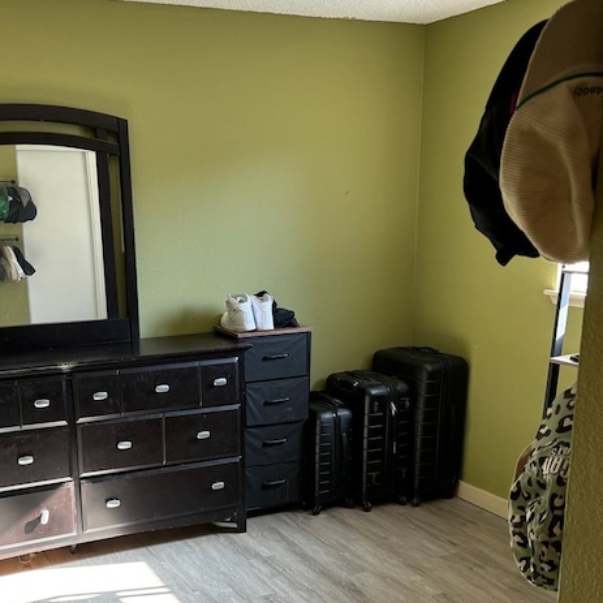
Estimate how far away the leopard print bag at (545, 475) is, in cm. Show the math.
Edge pixels: (573, 383), (553, 592)
Actual span ~ 29.2 cm
Span in the image = sqrt((573 - 553)**2 + (592 - 383)**2) = 210 px
Focal length ~ 810 px
Distance = focal length * actual span / span in the image = 810 * 29.2 / 210 = 112.6 cm
